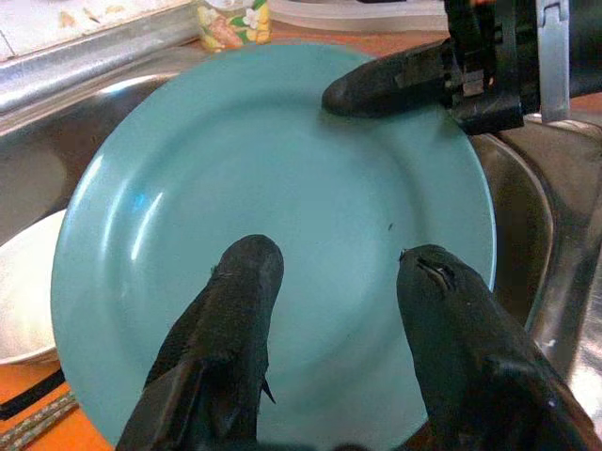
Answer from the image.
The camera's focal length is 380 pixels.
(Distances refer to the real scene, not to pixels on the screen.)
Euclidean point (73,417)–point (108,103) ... 26.2 cm
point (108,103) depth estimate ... 35.0 cm
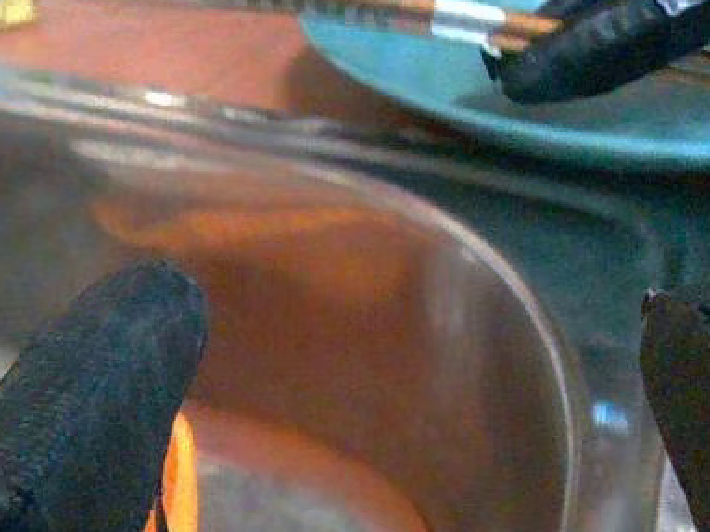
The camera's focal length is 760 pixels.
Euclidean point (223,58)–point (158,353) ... 28.5 cm
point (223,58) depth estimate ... 34.6 cm
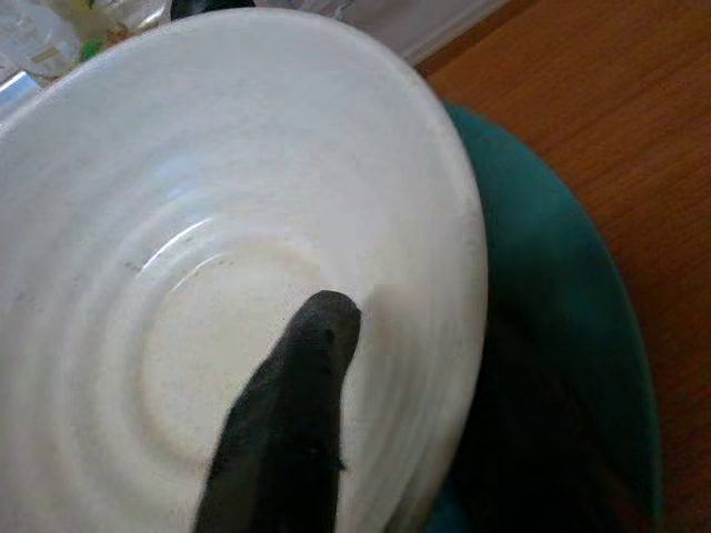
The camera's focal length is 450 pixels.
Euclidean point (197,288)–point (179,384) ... 3.3 cm
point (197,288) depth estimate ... 15.5 cm
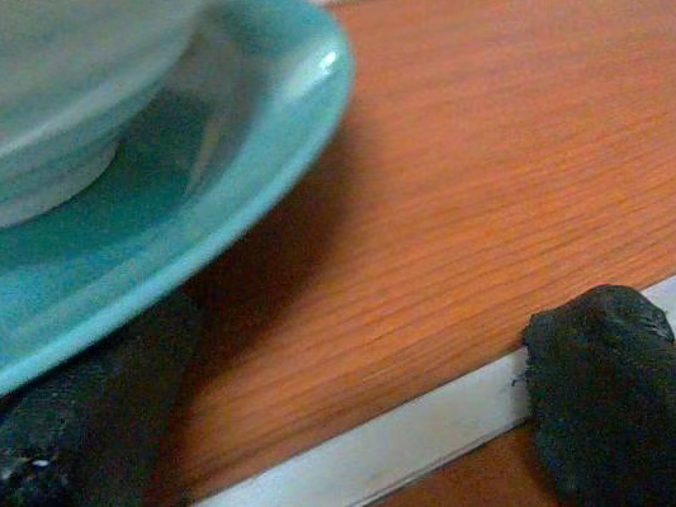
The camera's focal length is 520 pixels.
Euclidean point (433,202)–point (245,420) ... 7.8 cm
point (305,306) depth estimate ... 11.5 cm
